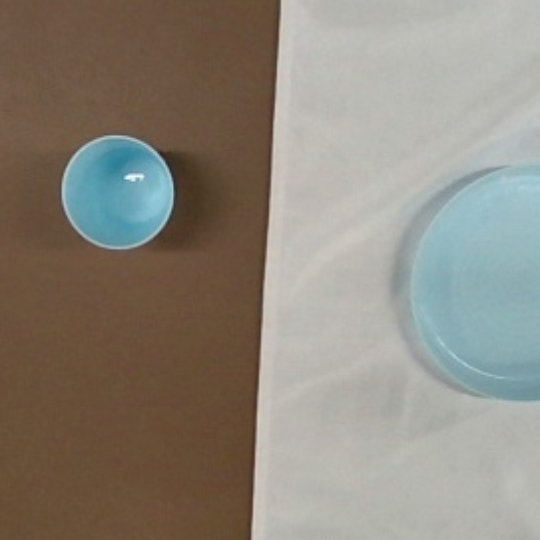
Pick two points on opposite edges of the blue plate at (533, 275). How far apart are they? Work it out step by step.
Physical size ≈ 18.3 cm
Edge pixels: (532, 166), (532, 399)
Size in pixels = 399 - 166 = 233 px
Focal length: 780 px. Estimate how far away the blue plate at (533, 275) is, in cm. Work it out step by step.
Distance from the camera = focal length * physical size / size in pixels = 780 * 18.3 / 233 = 61.3 cm
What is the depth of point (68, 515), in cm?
65.8
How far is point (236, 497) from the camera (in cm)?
64.9
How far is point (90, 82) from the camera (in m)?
0.591
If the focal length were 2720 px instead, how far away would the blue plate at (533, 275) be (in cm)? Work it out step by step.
Distance from the camera = focal length * physical size / size in pixels = 2720 * 18.3 / 233 = 213.6 cm
